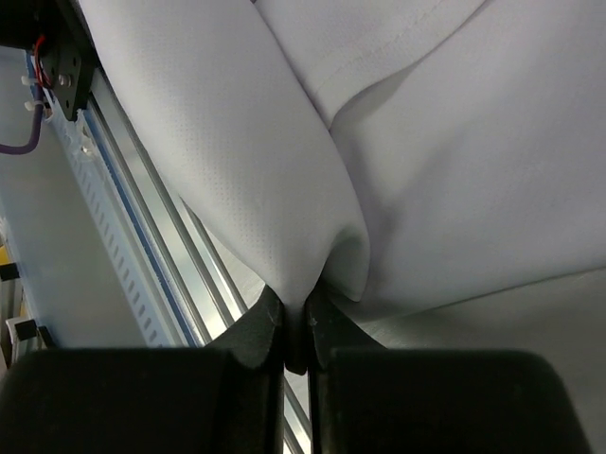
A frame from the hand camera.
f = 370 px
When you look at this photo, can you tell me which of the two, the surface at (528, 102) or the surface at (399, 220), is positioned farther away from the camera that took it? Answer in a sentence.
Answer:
Of the surface at (528, 102) and the surface at (399, 220), the camera is farther from the surface at (399, 220).
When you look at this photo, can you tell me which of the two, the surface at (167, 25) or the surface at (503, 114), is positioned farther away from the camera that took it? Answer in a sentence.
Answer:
Of the surface at (167, 25) and the surface at (503, 114), the camera is farther from the surface at (167, 25).
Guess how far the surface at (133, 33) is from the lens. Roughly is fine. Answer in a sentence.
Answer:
Relative to the camera, the surface at (133, 33) sits at a depth of 120 mm.
